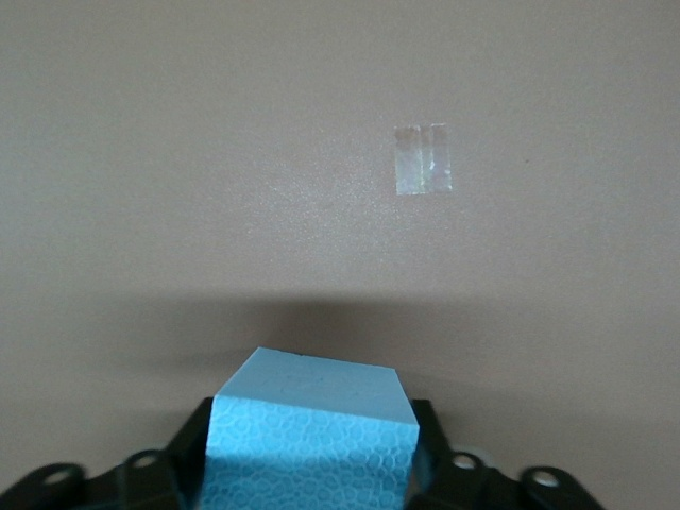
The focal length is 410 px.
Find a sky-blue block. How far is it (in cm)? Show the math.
Position in the image: (310, 432)
Edge pixels: (209, 426), (415, 445)
Size in the image = sqrt((415 - 209)^2 + (445 - 426)^2) = 207 px
Actual size ≈ 6.0 cm
Distance = focal length * actual size / size in the image = 410 * 6.0 / 207 = 11.9 cm
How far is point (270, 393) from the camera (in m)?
0.125
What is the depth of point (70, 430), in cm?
17.3
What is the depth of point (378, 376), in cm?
16.0
